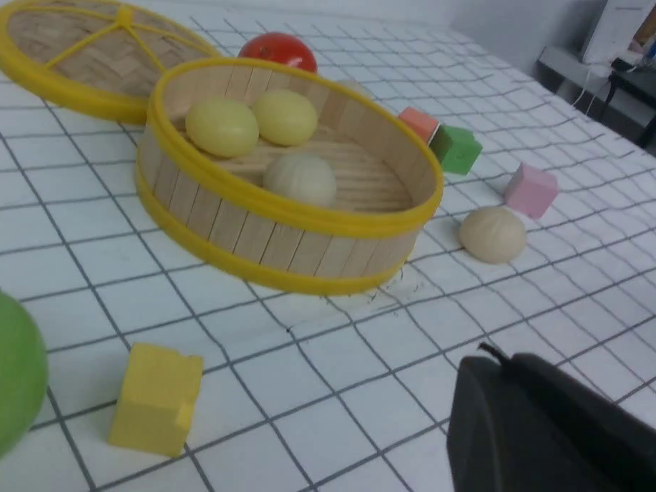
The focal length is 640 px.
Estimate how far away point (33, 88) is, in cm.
51.3
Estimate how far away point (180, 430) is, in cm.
29.1
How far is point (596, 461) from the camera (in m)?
0.087
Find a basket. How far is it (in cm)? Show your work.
Pixel: (300, 247)
Edge pixels: (147, 123), (418, 232)
Span in pixels = sqrt((418 - 147)**2 + (232 - 123)**2) = 292 px
Physical span ~ 19.5 cm
Distance = focal length * physical span / span in pixels = 640 * 19.5 / 292 = 42.7 cm
